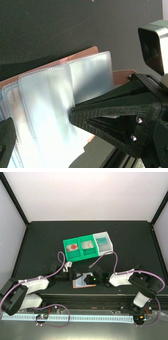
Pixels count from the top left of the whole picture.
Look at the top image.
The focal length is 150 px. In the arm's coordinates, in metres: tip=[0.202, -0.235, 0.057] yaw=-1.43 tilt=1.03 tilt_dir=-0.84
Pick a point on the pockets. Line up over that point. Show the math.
Pockets: pixel (48, 98)
Spot straight below the gripper: (45, 120)
Error right in the image ≈ 0.002 m
Error up in the image ≈ 0.017 m
Image right, in the arm's axes = (cos(yaw), sin(yaw)) = (cos(-1.43), sin(-1.43)) = (0.140, -0.990)
Image up, in the arm's axes = (-sin(yaw), cos(yaw)) = (0.990, 0.140)
Move = error right × image right + error up × image up = 0.002 × (0.140, -0.990) + 0.017 × (0.990, 0.140) = (0.017, 0.000) m
Goal = tip + move = (0.202, -0.235) + (0.017, 0.000) = (0.219, -0.235) m
Length of the move = √(0.017² + 0.000²) = 0.017 m
Lined up already (within 0.02 m)? 0.017 < 0.02, so yes
